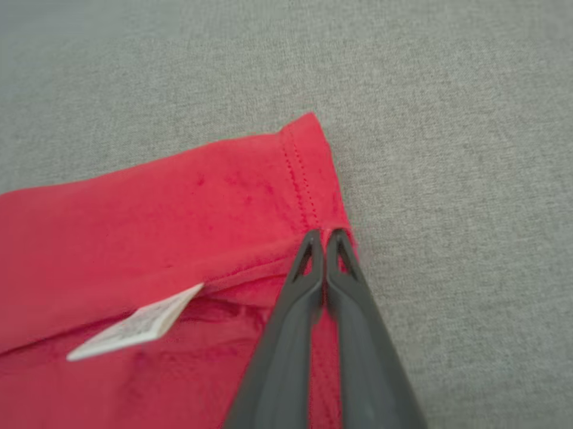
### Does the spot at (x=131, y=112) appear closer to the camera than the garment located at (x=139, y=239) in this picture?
no

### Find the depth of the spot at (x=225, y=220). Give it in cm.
12.4cm from the camera.

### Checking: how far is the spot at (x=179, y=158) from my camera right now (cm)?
The spot at (x=179, y=158) sits about 13.8cm away.

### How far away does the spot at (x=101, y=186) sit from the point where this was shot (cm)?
14.2cm from the camera.

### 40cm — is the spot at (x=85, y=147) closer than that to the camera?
yes

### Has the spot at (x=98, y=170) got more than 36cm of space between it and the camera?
no

